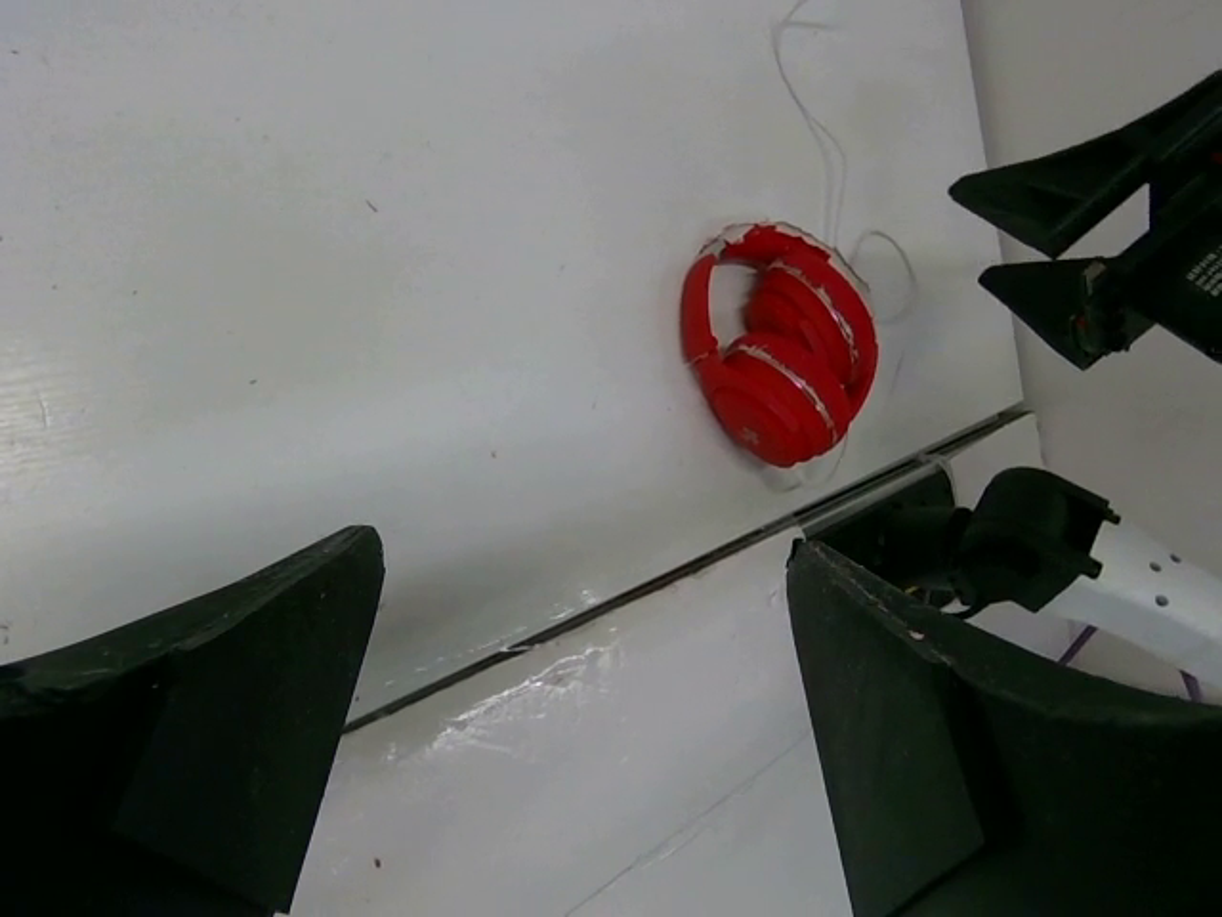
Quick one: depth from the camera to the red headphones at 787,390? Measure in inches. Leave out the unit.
17.1
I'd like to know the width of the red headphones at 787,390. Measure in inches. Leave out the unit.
4.6
